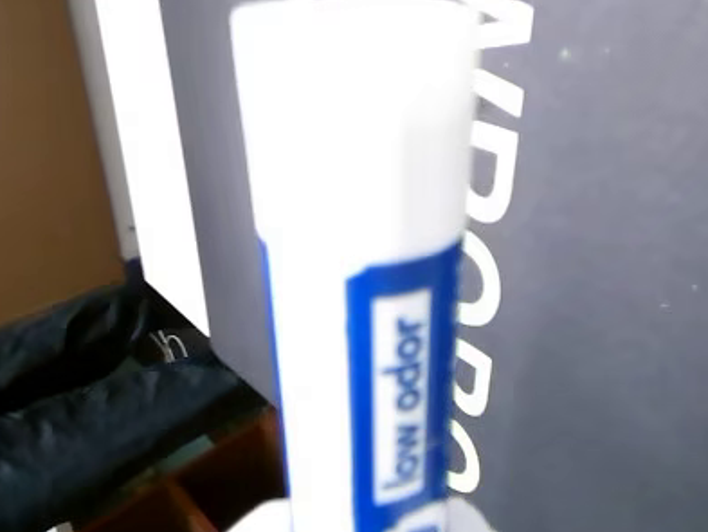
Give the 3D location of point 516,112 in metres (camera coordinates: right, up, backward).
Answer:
(0.046, 0.044, -0.174)

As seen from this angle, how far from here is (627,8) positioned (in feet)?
0.462

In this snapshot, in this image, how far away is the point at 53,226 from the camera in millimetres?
473

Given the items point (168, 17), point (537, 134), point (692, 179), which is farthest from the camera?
point (168, 17)

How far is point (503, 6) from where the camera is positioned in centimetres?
16.5

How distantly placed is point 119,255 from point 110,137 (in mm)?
101

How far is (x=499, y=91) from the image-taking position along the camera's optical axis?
0.175m

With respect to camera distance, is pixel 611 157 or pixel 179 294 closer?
pixel 611 157

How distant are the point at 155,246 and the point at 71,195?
108mm

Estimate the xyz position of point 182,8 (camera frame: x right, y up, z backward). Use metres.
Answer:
(-0.079, 0.119, -0.289)

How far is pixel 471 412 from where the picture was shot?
234 millimetres

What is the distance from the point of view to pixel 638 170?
0.500 feet

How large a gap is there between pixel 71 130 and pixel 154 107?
0.147m

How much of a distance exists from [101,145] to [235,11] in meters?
0.256

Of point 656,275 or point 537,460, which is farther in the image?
point 537,460

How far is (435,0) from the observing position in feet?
0.596

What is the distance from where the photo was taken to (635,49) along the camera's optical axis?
0.143m

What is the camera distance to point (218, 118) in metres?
0.299

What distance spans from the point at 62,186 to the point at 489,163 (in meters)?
0.378

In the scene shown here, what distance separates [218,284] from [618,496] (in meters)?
0.238

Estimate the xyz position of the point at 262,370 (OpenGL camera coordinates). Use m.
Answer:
(-0.051, -0.059, -0.359)

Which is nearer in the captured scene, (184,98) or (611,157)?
(611,157)

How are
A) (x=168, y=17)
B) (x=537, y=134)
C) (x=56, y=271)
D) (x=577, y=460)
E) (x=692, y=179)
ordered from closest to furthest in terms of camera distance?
(x=692, y=179) → (x=537, y=134) → (x=577, y=460) → (x=168, y=17) → (x=56, y=271)
